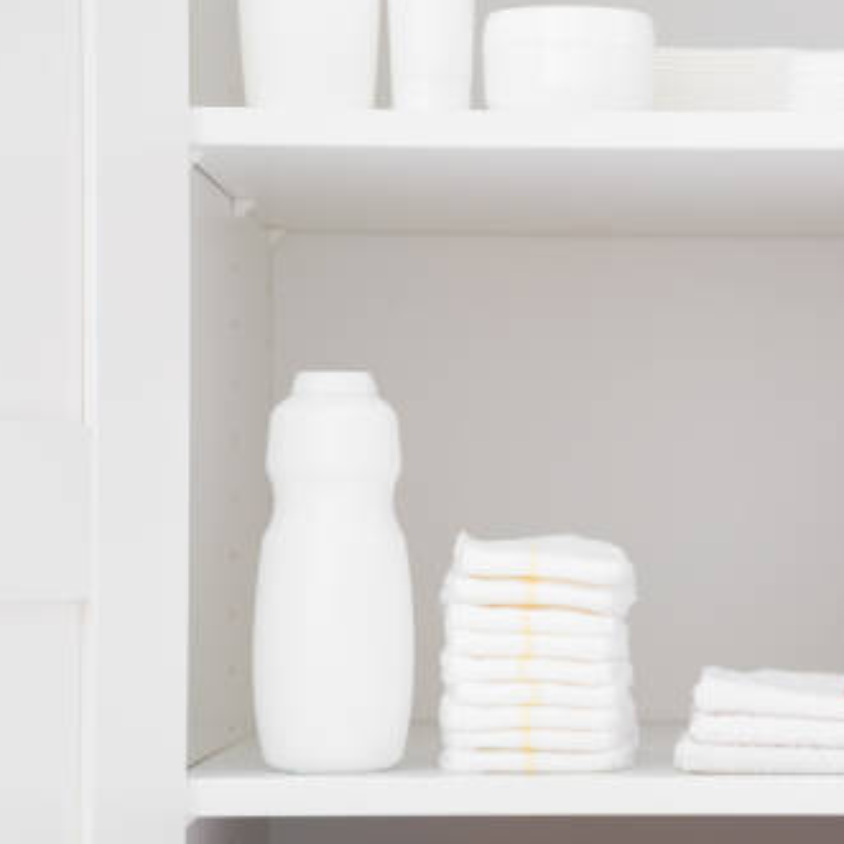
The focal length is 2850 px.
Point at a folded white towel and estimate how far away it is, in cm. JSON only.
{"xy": [827, 761], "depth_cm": 155.3}
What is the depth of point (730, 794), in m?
1.540
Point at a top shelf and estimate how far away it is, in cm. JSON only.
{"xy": [659, 172], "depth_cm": 163.1}
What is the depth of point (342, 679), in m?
1.563
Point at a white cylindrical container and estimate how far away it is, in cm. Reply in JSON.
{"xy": [335, 582], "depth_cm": 156.9}
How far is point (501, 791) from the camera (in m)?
1.539
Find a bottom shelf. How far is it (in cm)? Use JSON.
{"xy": [605, 794], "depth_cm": 153.9}
